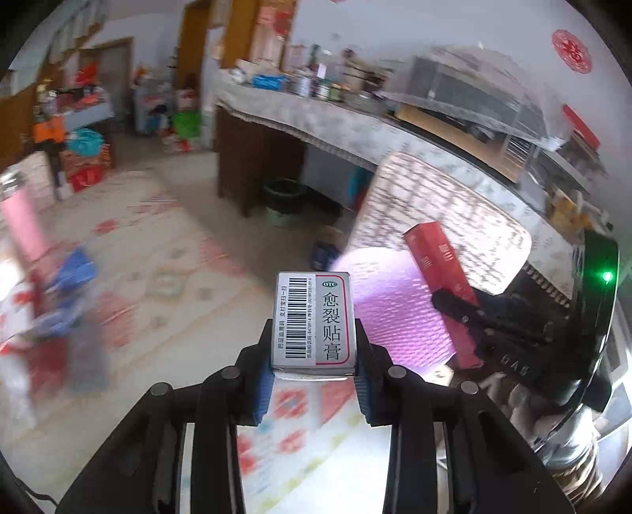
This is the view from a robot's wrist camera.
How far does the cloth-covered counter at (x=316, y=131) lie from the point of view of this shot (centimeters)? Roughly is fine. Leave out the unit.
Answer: 93
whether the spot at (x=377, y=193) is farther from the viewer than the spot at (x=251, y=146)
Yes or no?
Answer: No.
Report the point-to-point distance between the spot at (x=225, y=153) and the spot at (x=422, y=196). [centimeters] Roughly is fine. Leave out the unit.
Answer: 144
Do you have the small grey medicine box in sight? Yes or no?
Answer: Yes.
